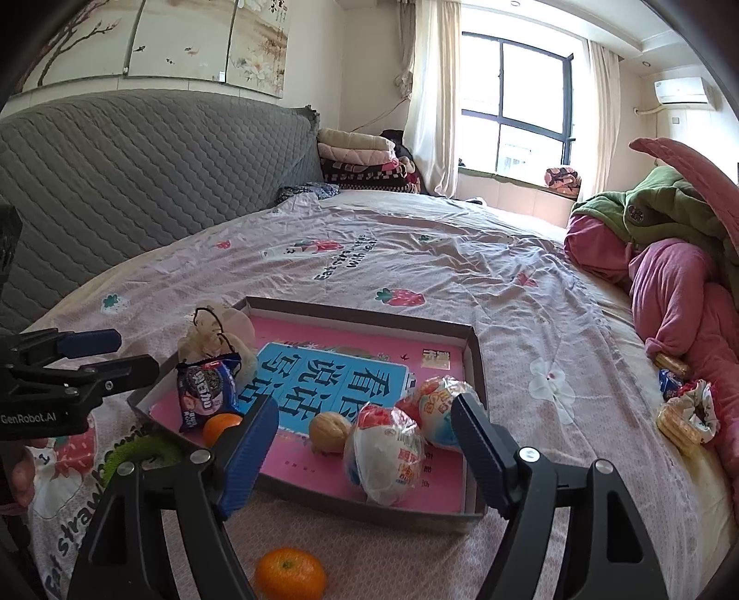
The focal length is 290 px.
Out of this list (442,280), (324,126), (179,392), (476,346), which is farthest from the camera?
(324,126)

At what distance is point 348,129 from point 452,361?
9.106 feet

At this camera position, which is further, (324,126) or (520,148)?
(520,148)

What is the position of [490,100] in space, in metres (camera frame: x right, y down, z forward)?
(1.443, -2.589, 2.304)

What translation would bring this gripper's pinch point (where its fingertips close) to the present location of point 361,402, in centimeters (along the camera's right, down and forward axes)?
(-0.6, 3.5, 12.0)

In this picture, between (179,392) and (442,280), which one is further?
(442,280)

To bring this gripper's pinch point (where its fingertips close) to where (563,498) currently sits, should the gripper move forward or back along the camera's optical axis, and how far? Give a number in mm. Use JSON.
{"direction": "back", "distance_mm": 72}

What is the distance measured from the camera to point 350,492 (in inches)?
6.73

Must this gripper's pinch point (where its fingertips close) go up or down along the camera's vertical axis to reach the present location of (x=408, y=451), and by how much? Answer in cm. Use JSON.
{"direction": "down", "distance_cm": 3.9}

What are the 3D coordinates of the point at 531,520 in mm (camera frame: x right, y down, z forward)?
(39, 47, 46)

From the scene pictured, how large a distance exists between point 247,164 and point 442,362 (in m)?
1.182

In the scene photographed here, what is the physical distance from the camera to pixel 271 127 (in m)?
1.123

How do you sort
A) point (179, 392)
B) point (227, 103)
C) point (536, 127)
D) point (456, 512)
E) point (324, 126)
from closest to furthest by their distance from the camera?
point (456, 512) < point (179, 392) < point (227, 103) < point (324, 126) < point (536, 127)

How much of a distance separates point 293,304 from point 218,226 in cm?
64.7

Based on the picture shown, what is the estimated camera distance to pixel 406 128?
2125mm

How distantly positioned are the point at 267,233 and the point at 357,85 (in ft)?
8.143

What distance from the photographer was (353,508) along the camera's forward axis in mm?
143

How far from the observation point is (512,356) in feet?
1.029

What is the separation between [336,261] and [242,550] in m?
0.493

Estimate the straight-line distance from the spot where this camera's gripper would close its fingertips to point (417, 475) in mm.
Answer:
69

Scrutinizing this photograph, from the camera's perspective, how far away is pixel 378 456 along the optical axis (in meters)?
0.149

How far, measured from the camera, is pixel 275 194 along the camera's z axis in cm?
123.2

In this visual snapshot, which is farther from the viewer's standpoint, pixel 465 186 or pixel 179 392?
pixel 465 186

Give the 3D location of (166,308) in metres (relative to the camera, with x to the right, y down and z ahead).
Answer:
(-0.313, -0.023, 0.365)

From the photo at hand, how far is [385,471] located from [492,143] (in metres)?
3.572

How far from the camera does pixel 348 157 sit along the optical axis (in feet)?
5.360

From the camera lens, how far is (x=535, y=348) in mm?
325
